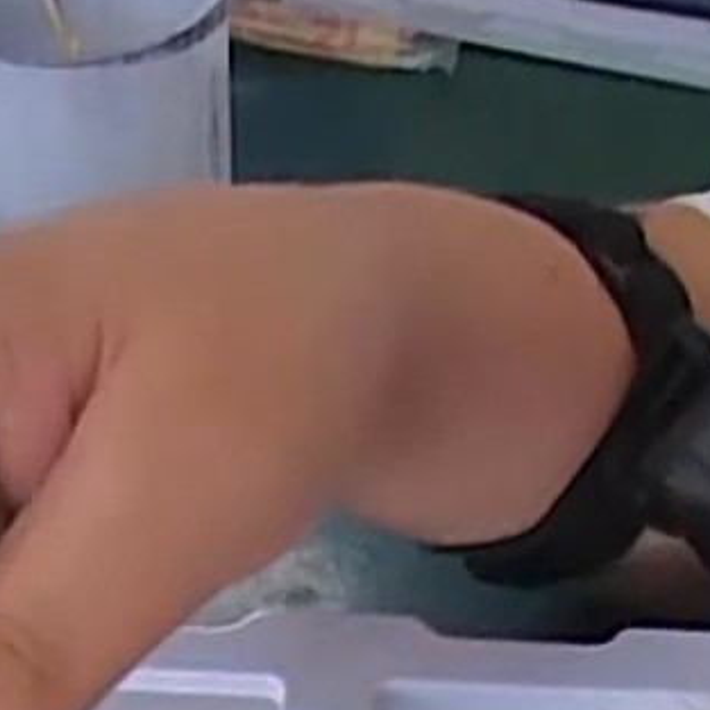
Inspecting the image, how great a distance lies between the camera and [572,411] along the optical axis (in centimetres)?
27.8

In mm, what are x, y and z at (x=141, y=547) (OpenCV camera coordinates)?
(-24, 22, 178)

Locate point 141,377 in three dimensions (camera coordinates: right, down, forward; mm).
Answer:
(-25, 3, 187)

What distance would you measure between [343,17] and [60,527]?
1.678 feet

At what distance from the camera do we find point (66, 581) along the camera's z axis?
175 millimetres

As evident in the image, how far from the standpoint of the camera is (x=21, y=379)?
7.24 inches

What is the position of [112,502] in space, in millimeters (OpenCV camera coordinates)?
(-28, 17, 178)

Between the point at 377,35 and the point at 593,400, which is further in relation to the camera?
the point at 377,35

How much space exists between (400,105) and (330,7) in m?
0.060

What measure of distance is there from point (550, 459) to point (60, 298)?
0.121 meters

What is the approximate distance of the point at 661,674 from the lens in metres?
0.278

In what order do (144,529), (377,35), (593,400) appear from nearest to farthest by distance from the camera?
(144,529) → (593,400) → (377,35)

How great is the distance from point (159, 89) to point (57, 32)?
8.8 centimetres

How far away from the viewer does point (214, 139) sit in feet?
1.545

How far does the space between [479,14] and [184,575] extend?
0.521 metres

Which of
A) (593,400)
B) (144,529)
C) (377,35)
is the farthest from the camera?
(377,35)

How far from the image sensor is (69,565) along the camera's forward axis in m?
0.175

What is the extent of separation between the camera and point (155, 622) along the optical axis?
0.181m

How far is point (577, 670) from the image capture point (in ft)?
0.917

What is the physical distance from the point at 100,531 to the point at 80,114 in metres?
0.264

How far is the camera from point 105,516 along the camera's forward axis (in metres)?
0.178

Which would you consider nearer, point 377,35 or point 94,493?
point 94,493
